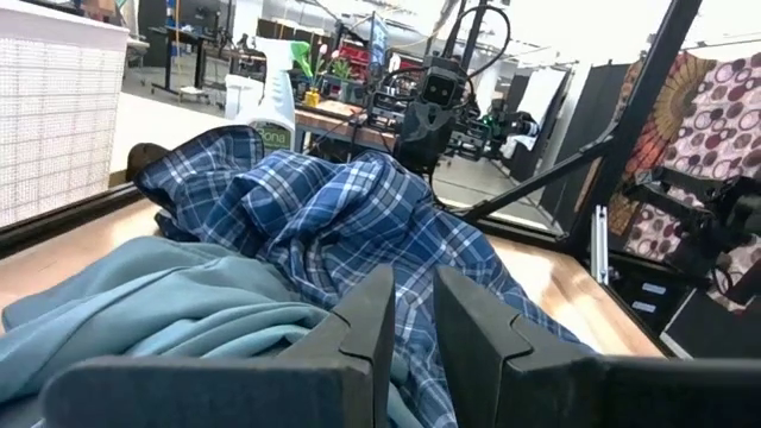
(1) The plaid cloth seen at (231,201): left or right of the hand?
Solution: left
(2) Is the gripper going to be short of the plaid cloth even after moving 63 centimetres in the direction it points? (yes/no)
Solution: No
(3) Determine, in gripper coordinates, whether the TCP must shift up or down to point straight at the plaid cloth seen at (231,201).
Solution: Down
